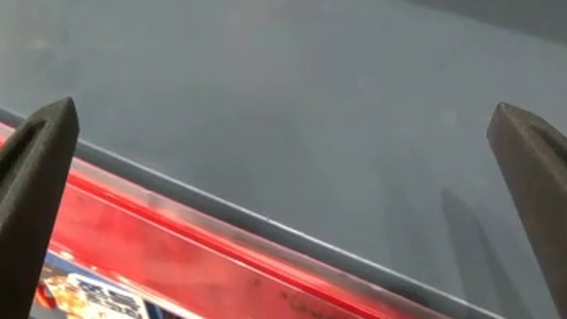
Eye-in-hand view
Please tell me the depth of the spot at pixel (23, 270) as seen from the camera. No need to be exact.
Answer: 3 in
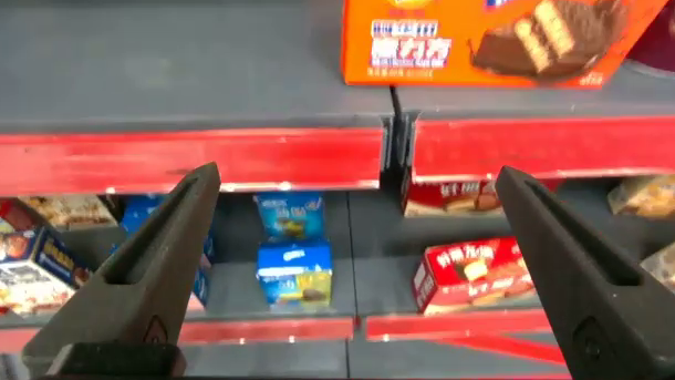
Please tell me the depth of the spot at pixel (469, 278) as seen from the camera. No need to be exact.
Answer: 19 in
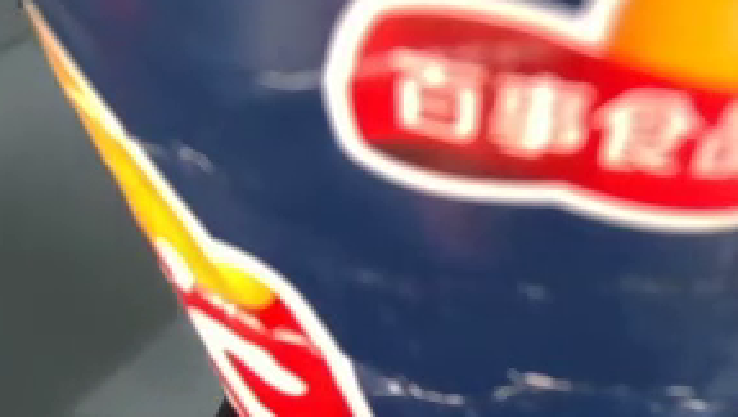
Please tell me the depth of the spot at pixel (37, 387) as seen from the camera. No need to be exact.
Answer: 11 in
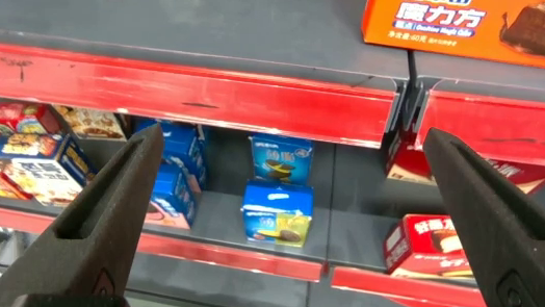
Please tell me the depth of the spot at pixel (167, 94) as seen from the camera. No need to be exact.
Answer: 9 in
